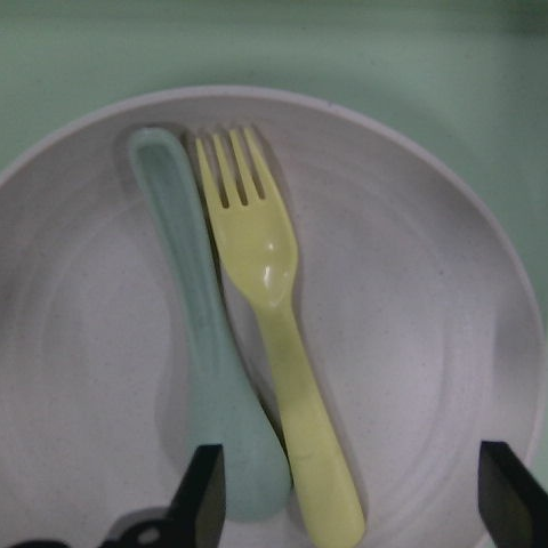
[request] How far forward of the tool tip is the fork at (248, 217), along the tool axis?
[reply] 15 mm.
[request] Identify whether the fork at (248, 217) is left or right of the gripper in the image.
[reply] Left.
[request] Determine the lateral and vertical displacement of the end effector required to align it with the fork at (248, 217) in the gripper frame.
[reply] Left by 32 mm / up by 76 mm.
